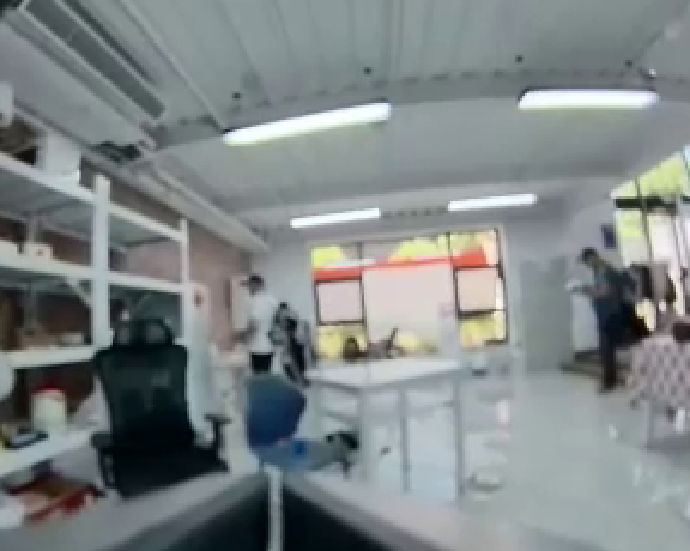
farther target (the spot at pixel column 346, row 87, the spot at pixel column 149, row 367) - the spot at pixel column 346, row 87
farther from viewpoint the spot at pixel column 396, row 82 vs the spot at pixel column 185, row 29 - the spot at pixel column 396, row 82
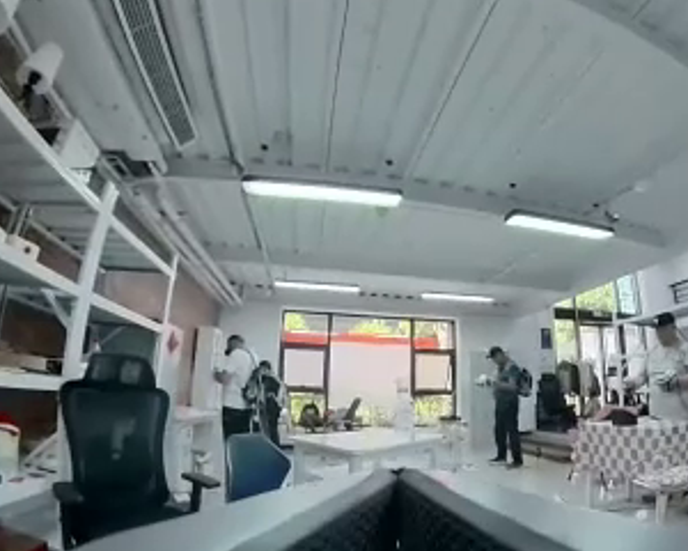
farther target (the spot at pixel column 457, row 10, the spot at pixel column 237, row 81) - the spot at pixel column 237, row 81
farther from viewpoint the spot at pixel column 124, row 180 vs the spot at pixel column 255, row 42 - the spot at pixel column 124, row 180
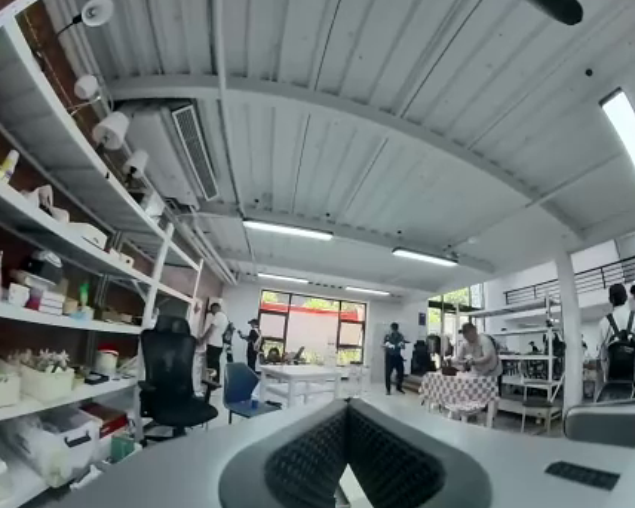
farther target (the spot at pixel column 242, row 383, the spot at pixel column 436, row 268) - the spot at pixel column 436, row 268
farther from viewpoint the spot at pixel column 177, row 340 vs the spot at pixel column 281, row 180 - the spot at pixel column 281, row 180
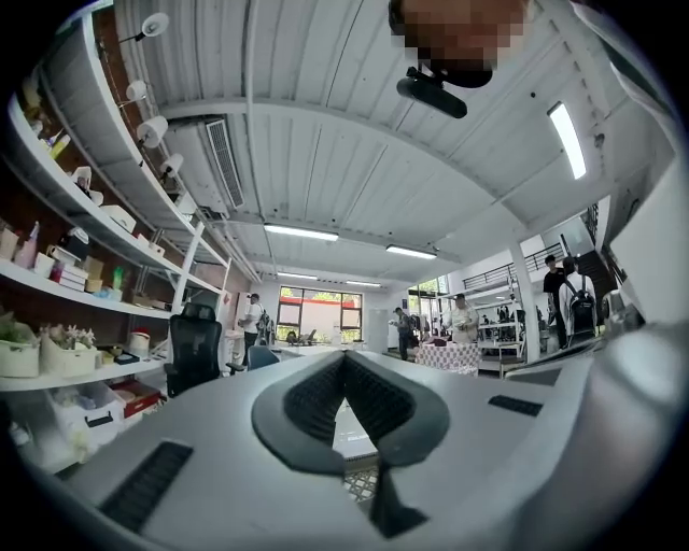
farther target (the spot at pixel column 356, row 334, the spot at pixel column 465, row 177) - the spot at pixel column 356, row 334
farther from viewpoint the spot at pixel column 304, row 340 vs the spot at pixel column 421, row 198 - the spot at pixel column 304, row 340
